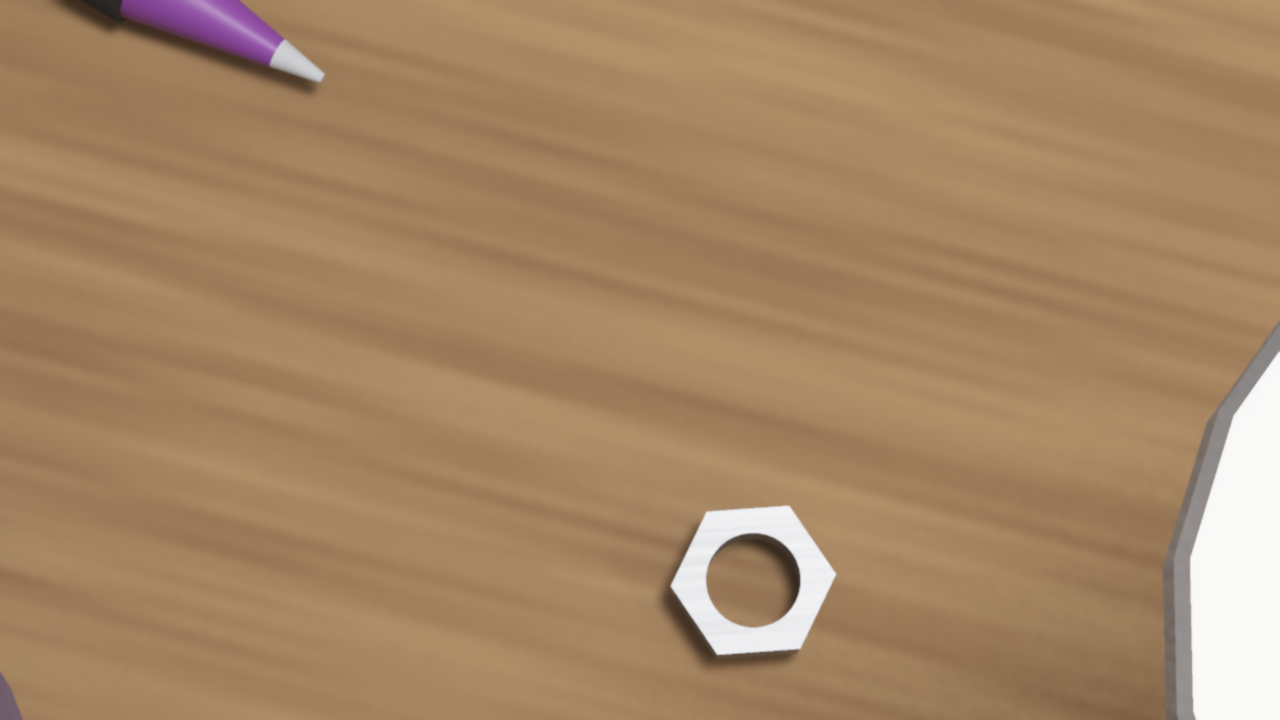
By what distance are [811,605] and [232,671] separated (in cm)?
8.0

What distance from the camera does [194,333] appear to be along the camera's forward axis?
602 mm

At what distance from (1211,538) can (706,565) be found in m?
0.302

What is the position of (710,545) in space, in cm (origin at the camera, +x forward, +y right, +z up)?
(58.7, 0.9, -2.5)

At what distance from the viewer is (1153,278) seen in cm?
60.3

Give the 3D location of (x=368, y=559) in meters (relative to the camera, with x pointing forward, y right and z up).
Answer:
(0.597, -0.037, -0.027)

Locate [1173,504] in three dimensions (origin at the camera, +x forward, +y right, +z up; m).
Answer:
(0.598, 0.073, -0.020)

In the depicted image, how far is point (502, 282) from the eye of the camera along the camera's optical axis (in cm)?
60.3

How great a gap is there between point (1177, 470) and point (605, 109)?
93mm

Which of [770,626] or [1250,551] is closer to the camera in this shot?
[1250,551]

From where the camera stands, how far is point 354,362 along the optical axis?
60.1 centimetres

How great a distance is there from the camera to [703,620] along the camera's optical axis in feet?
1.922

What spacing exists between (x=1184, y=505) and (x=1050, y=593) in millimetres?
306

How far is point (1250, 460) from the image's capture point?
0.287 metres

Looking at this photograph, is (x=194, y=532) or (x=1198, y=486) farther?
(x=194, y=532)

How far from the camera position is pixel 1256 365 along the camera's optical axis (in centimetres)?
28.9

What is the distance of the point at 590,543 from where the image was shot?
0.598m

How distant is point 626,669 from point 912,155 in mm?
82

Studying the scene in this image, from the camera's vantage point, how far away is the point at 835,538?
23.53 inches

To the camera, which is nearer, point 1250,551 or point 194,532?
point 1250,551

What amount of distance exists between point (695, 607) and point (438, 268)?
6.0cm
